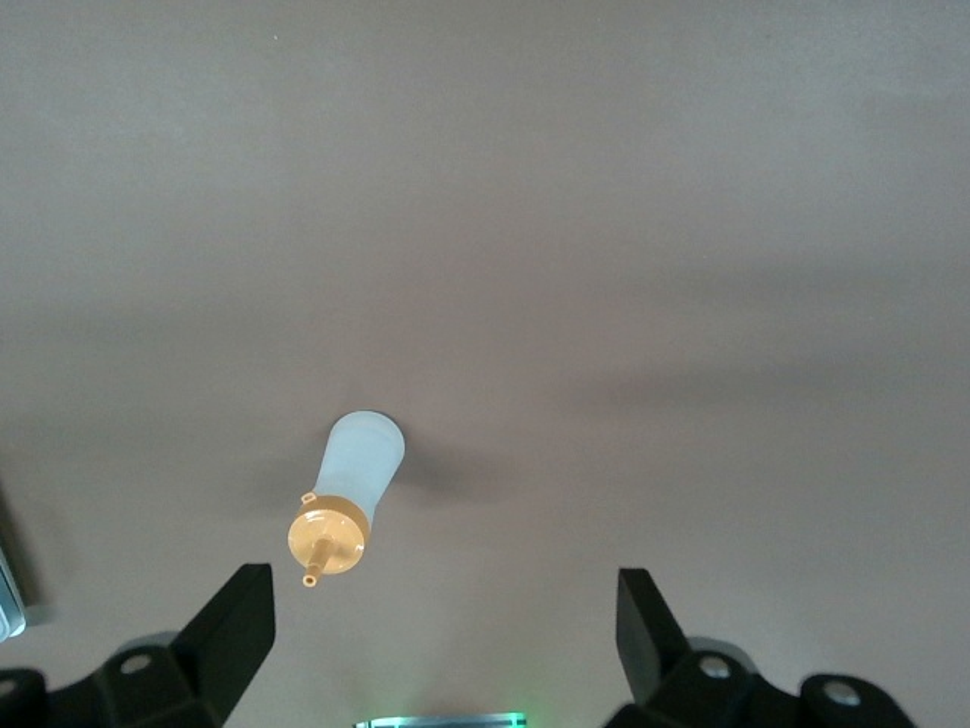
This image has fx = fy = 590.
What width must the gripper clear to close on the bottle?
1.8 inches or so.
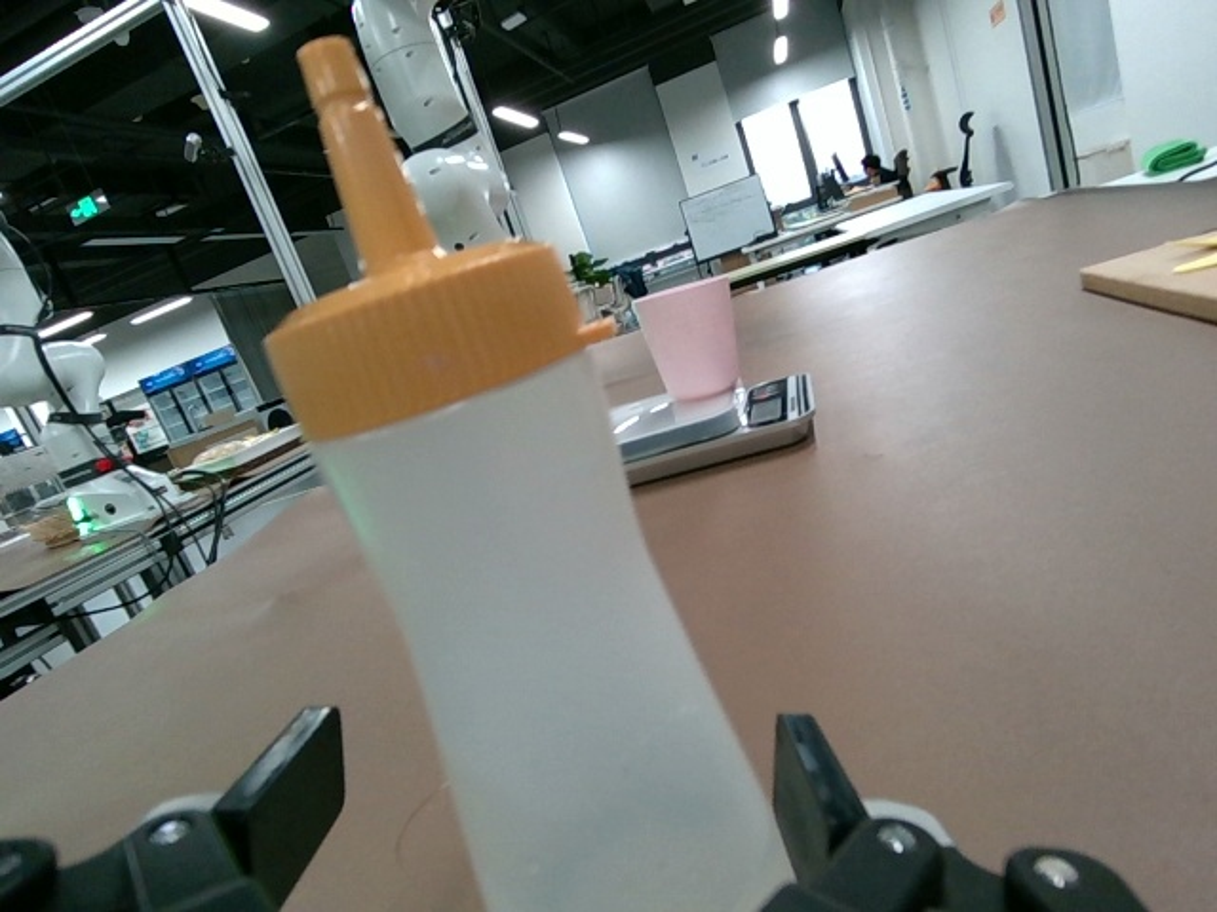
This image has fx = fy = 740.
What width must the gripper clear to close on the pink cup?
2.5 inches or so.
